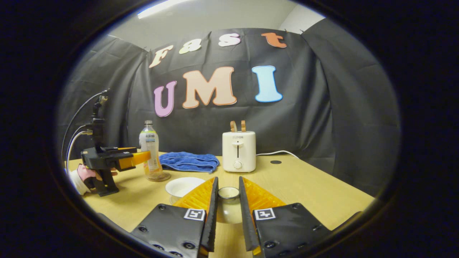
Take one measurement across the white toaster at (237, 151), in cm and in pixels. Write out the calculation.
Physical size ≈ 13.0 cm
Edge pixels: (222, 151), (255, 151)
Apparent size = 255 - 222 = 33 px
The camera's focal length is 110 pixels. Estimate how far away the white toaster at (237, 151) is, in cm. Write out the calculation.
Depth = focal length · physical size / apparent size = 110 · 13.0 / 33 = 43.3 cm
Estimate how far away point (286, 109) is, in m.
0.649
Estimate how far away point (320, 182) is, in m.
0.240
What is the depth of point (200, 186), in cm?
11.6
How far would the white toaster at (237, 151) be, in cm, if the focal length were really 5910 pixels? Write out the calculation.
Depth = focal length · physical size / apparent size = 5910 · 13.0 / 33 = 2328.2 cm
